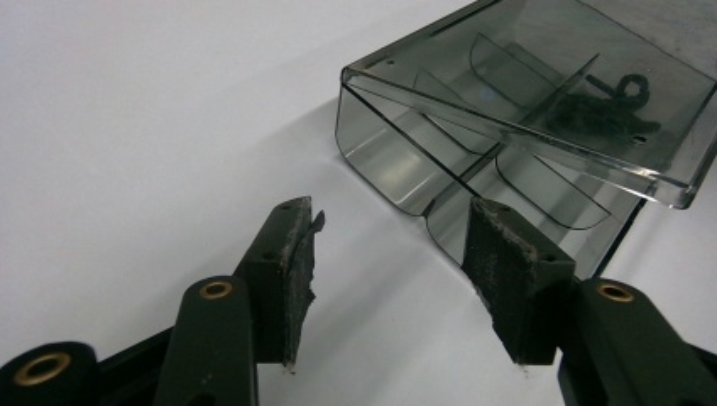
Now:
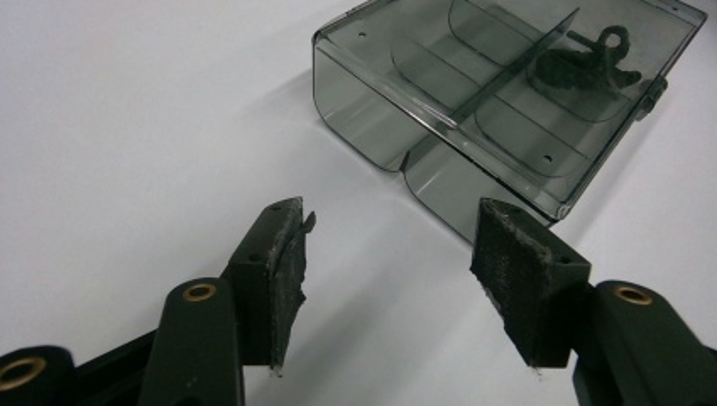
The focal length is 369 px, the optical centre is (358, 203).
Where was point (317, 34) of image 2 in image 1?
[344, 70]
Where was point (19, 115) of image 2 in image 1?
[29, 135]
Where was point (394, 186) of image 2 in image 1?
[414, 230]
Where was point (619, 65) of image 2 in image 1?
[639, 114]
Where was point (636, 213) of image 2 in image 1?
[657, 269]
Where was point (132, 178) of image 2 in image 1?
[143, 208]
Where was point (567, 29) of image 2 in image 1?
[586, 73]
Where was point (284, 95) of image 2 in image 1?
[303, 127]
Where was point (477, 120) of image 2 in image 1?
[497, 165]
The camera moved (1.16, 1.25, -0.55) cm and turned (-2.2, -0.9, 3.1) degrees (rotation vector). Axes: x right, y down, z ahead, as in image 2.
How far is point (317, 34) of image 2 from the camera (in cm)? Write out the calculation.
Same point in image 1: (344, 70)
Lens distortion: small
With the camera's turn undone = (344, 70) rotated by (2.2, 0.9, -3.1) degrees = (342, 55)
Parallax in x = 342 − 317 = 25 px
Pixels from centre = 342 − 358 = -16 px
Depth = (focal length × move right − pixels from centre × move ahead) / parallax = (369 × 1.16 − (-16) × (-0.55)) / 25 = (428.04 − 8.8) / 25 = 419.24 / 25 = 16.8 cm
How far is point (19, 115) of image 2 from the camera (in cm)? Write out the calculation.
Same point in image 1: (29, 135)
Lens distortion: small
With the camera's turn undone = (29, 135) rotated by (2.2, 0.9, -3.1) degrees = (34, 139)
Parallax in y = 139 − 115 = 24 px
Pixels from centre = 139 − 203 = -64 px
Depth = (focal length × move down − pixels from centre × move ahead) / parallax = (369 × 1.25 − (-64) × (-0.55)) / 24 = (461.25 − 35.2) / 24 = 426.05 / 24 = 17.8 cm
